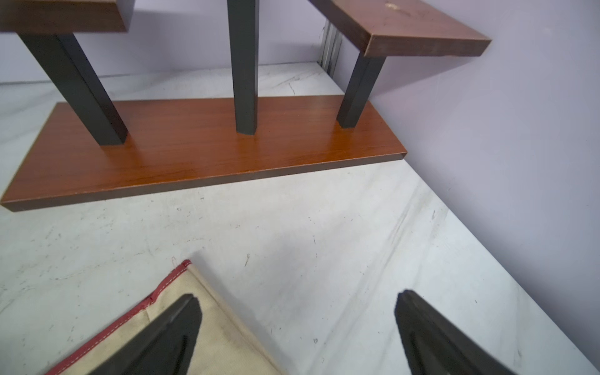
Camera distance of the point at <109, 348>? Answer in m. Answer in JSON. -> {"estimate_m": 0.149}
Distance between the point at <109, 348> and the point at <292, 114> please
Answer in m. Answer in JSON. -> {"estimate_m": 0.308}
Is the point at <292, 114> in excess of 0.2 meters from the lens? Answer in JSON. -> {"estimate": true}
